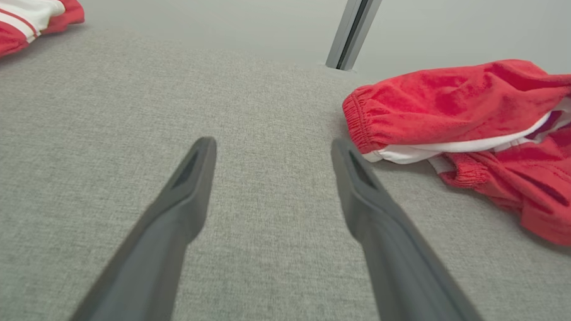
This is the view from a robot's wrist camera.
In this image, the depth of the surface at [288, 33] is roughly 65.3 centimetres.
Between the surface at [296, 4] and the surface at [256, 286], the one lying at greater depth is the surface at [296, 4].
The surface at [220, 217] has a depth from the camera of 18.8 centimetres.
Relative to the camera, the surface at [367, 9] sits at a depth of 64.1 centimetres.
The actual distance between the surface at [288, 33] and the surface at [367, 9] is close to 18.0 centimetres.
